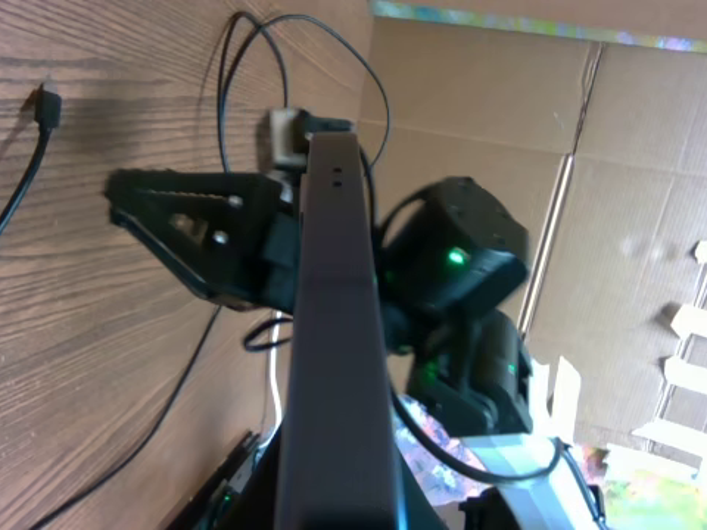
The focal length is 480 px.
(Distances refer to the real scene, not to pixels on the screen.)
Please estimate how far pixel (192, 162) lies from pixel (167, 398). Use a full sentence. From pixel (192, 162) to pixel (167, 398) it is 24.0 cm.
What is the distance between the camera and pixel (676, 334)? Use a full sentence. Pixel (676, 334) has a depth from the camera of 97.2 cm.
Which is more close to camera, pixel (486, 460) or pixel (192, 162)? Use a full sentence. Between pixel (486, 460) and pixel (192, 162), the one that comes first in depth is pixel (486, 460).
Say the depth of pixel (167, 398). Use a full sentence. Relative to the camera, pixel (167, 398) sits at a depth of 48.5 cm.
